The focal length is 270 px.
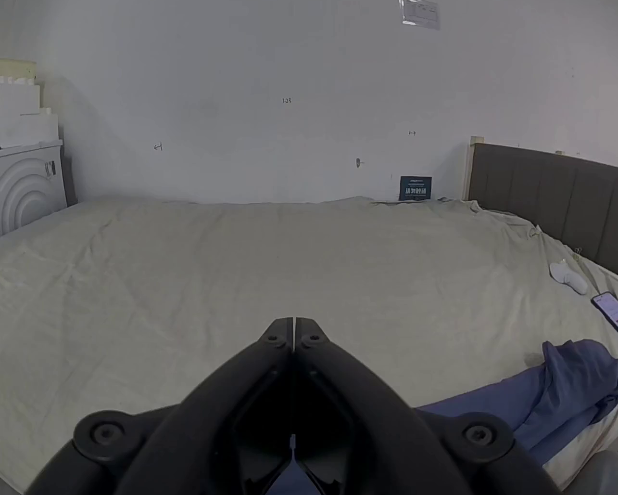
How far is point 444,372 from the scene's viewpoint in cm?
35.9

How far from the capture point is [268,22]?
0.931m

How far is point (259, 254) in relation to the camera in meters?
0.697

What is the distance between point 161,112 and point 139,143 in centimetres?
20.2

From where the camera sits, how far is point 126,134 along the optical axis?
1093mm

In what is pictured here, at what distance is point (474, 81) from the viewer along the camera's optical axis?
3.520 ft

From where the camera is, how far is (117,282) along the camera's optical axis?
1.674ft

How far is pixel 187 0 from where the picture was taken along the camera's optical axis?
33.00 inches

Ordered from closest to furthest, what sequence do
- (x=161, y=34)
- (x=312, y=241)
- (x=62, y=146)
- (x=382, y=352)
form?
(x=382, y=352), (x=312, y=241), (x=161, y=34), (x=62, y=146)

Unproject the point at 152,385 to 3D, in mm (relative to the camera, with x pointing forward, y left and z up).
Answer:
(311, 210, -201)

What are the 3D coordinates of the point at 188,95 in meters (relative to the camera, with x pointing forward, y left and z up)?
(1.047, 0.562, 0.695)

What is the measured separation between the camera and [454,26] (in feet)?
3.113

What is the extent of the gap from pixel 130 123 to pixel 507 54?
2.104m

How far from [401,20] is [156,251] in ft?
4.680

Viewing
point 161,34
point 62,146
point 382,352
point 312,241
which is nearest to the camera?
point 382,352

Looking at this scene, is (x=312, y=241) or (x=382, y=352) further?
(x=312, y=241)

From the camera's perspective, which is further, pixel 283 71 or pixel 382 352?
pixel 283 71

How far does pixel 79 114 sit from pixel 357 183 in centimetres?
157.1

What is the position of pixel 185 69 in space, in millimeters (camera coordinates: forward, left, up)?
(993, 576, 815)

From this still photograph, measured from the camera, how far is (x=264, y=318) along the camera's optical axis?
472 mm

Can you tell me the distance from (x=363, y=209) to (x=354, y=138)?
0.358 metres

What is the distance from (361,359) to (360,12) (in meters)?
1.365

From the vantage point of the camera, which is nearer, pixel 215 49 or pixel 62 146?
pixel 215 49
